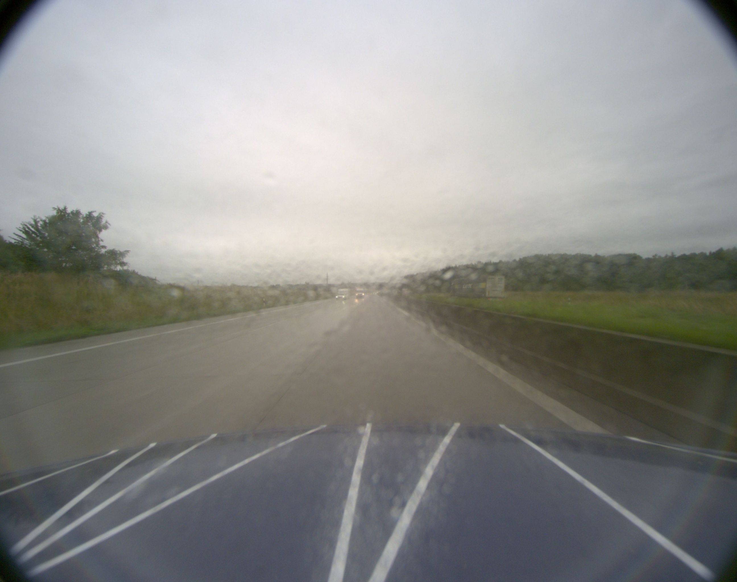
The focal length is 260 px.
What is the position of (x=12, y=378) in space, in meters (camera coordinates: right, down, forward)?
(-7.79, 1.85, 5.64)

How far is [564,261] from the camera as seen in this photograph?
53.8 metres

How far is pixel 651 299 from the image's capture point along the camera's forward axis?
2568 centimetres

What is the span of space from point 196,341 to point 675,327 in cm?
1293

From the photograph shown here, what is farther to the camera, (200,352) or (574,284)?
(574,284)

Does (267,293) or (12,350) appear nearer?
(12,350)

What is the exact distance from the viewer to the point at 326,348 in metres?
7.67

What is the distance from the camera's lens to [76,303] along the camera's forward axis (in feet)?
48.8

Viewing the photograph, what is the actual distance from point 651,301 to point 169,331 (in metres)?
39.7

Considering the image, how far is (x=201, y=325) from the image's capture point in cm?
1469

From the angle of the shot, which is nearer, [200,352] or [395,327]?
[200,352]

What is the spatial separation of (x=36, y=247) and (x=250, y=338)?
38528 millimetres

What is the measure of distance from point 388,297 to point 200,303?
29.9 m

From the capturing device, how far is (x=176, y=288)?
25003 millimetres

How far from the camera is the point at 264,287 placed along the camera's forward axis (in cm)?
4787

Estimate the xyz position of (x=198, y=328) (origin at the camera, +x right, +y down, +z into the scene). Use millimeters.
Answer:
(-8811, 1764, 13277)

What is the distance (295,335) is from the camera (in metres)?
10.0

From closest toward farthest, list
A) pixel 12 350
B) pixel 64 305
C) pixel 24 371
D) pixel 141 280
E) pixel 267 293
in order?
1. pixel 24 371
2. pixel 12 350
3. pixel 64 305
4. pixel 141 280
5. pixel 267 293

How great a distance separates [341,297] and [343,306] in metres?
25.9

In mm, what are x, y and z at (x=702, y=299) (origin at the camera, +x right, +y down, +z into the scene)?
(28219, 484, 21986)

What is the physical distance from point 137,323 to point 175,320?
286cm

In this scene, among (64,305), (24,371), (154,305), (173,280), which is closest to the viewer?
(24,371)

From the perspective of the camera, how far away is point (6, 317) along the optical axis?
37.8 feet
